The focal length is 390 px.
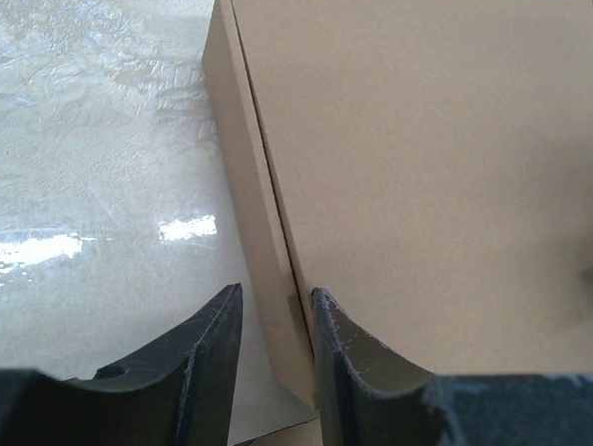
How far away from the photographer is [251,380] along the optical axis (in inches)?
8.20

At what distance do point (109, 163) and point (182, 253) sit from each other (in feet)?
0.19

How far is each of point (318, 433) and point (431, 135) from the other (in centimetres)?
17.1

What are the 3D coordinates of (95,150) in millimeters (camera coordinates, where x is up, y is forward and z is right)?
(37, 199, -103)

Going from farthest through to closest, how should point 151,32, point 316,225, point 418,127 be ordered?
point 151,32 → point 418,127 → point 316,225

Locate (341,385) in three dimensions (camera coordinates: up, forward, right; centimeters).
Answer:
(-2.6, 6.2, 0.7)

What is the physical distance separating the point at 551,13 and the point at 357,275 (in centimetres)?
21.8

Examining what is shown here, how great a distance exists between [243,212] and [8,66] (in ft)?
0.44

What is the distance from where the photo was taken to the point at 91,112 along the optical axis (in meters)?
0.20

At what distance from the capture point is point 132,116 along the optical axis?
20.7cm

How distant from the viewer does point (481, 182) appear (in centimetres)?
19.6

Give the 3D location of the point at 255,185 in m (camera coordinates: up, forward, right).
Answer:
(0.016, 0.173, -0.018)

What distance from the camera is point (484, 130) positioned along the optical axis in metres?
0.20

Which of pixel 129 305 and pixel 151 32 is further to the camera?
pixel 151 32

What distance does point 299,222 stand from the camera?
0.16 meters

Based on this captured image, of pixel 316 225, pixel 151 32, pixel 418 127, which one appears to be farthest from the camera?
pixel 151 32

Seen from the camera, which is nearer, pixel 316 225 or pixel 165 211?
pixel 316 225

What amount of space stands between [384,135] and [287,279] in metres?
0.08

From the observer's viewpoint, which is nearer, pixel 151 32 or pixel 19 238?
pixel 19 238

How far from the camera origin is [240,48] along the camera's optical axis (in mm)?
171

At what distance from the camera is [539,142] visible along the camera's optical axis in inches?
8.49

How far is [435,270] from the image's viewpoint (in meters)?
0.18

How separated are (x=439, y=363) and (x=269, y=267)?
86mm
